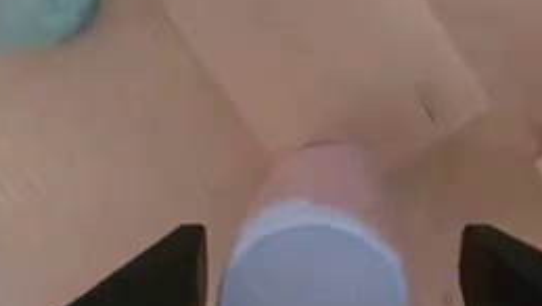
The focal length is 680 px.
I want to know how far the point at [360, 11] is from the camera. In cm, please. The depth is 13.7 cm.
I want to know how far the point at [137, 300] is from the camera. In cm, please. The depth is 7.8 cm.
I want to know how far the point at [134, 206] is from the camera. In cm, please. The depth is 15.1 cm.
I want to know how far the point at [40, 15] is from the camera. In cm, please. The depth is 12.1 cm.
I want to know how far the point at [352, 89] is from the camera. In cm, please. The depth is 14.0 cm.
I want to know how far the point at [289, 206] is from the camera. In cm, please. The depth is 9.2 cm.
